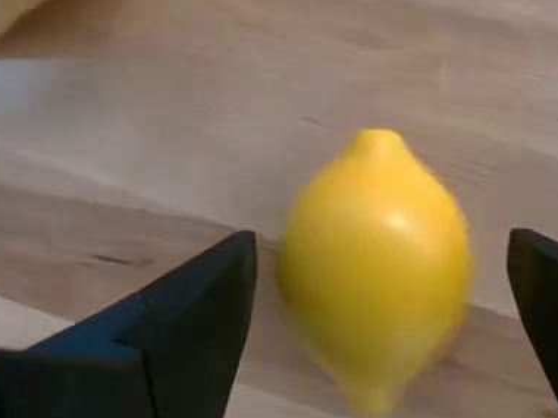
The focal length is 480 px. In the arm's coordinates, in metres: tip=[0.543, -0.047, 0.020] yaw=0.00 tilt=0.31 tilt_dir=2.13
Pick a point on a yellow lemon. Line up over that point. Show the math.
Yellow lemon: at (375, 263)
Going straight down, the gripper lands at: (390, 253)
Gap right in the image ≈ -0.002 m
Gap up in the image ≈ 0.000 m
Image right, in the arm's axes = (cos(yaw), sin(yaw)) = (cos(0.00), sin(0.00)) = (1.000, 0.000)
Image up, in the arm's axes = (-sin(yaw), cos(yaw)) = (0.000, 1.000)
Move = gap right × image right + gap up × image up = -0.002 × (1.000, 0.000) + 0.000 × (0.000, 1.000) = (-0.002, 0.000) m
New position = tip + move = (0.543, -0.047) + (-0.002, 0.000) = (0.541, -0.047) m
Distance to move = √((-0.002)² + 0.000²) = 0.002 m
Already lined up (within 0.02 m)? 0.002 < 0.02, so yes
